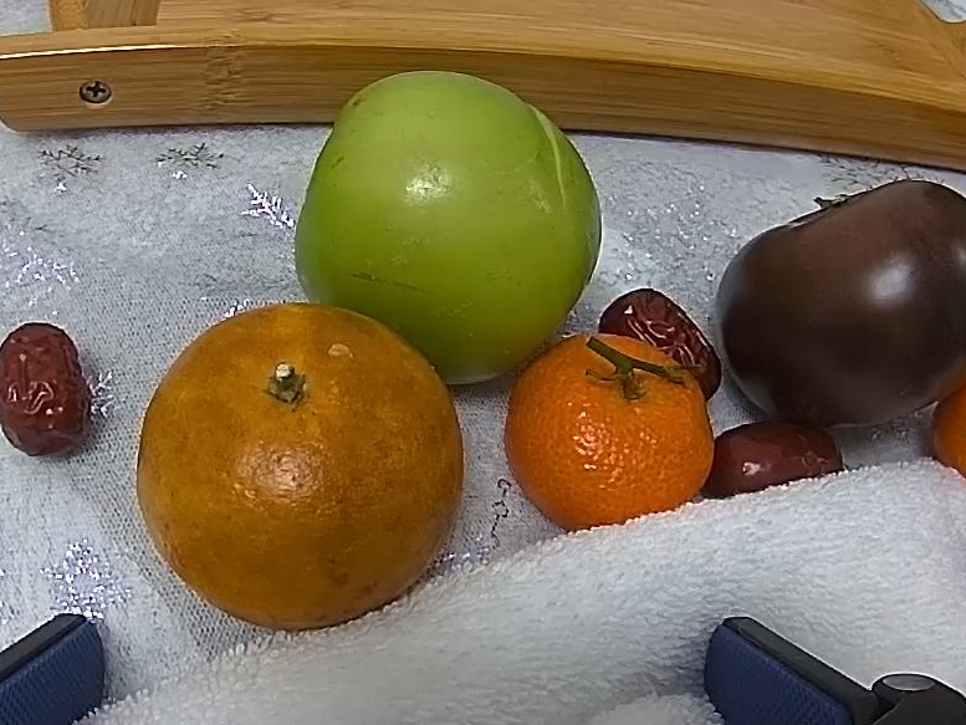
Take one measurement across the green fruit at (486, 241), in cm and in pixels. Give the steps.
True span ~ 5.5 cm
Edges: (324, 145), (580, 297)
Apparent span = sqrt((580 - 324)**2 + (297 - 145)**2) = 298 px
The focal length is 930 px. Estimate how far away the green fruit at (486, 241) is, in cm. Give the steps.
Distance from the camera = focal length * true span / apparent span = 930 * 5.5 / 298 = 17.2 cm
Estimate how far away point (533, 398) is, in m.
0.171
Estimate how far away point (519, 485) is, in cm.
17.5
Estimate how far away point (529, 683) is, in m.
0.138
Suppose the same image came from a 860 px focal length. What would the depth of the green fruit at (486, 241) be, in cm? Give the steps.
Distance from the camera = focal length * true span / apparent span = 860 * 5.5 / 298 = 15.9 cm
